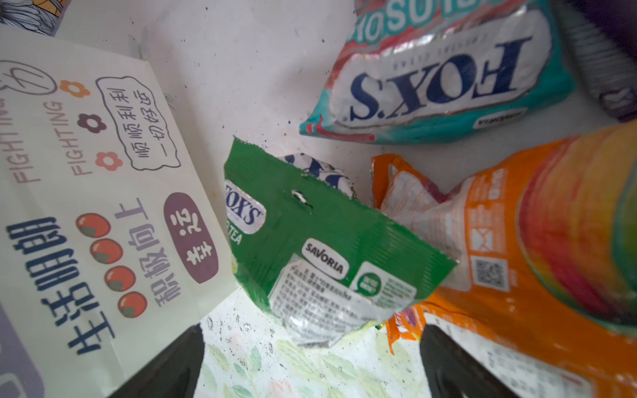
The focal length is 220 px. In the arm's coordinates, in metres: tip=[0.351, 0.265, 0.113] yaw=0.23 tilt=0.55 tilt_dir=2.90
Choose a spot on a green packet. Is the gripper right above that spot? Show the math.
Green packet: pixel (330, 247)
Where the gripper would land: (314, 331)
Gap right in the image: about 0.004 m
Gap up in the image: about 0.034 m
Image right, in the arm's axes = (cos(yaw), sin(yaw)) = (cos(0.23), sin(0.23)) = (0.974, 0.228)
Image up, in the arm's axes = (-sin(yaw), cos(yaw)) = (-0.228, 0.974)
Move = gap right * image right + gap up * image up = 0.004 * (0.974, 0.228) + 0.034 * (-0.228, 0.974) = (-0.004, 0.034) m
Target = tip + move = (0.351, 0.265) + (-0.004, 0.034) = (0.347, 0.299) m
Length of the move = sqrt((-0.004)^2 + 0.034^2) = 0.034 m
Lined up (within 0.02 m)? 0.034 >= 0.02, so no
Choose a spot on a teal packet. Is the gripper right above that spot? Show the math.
Teal packet: pixel (438, 78)
Where the gripper would land: (314, 331)
Gap right in the image: about 0.038 m
Gap up in the image: about 0.101 m
Image right, in the arm's axes = (cos(yaw), sin(yaw)) = (cos(0.23), sin(0.23)) = (0.974, 0.228)
Image up, in the arm's axes = (-sin(yaw), cos(yaw)) = (-0.228, 0.974)
Move = gap right * image right + gap up * image up = 0.038 * (0.974, 0.228) + 0.101 * (-0.228, 0.974) = (0.014, 0.107) m
Target = tip + move = (0.351, 0.265) + (0.014, 0.107) = (0.365, 0.372) m
Length of the move = sqrt(0.014^2 + 0.107^2) = 0.108 m
Lined up (within 0.02 m)? 0.108 >= 0.02, so no
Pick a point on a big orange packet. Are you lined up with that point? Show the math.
Big orange packet: pixel (538, 234)
Where the gripper would land: (314, 331)
Gap right in the image: about 0.073 m
Gap up in the image: about 0.047 m
Image right, in the arm's axes = (cos(yaw), sin(yaw)) = (cos(0.23), sin(0.23)) = (0.974, 0.228)
Image up, in the arm's axes = (-sin(yaw), cos(yaw)) = (-0.228, 0.974)
Move = gap right * image right + gap up * image up = 0.073 * (0.974, 0.228) + 0.047 * (-0.228, 0.974) = (0.060, 0.062) m
Target = tip + move = (0.351, 0.265) + (0.060, 0.062) = (0.411, 0.327) m
Length of the move = sqrt(0.060^2 + 0.062^2) = 0.086 m
Lined up (within 0.02 m)? 0.086 >= 0.02, so no
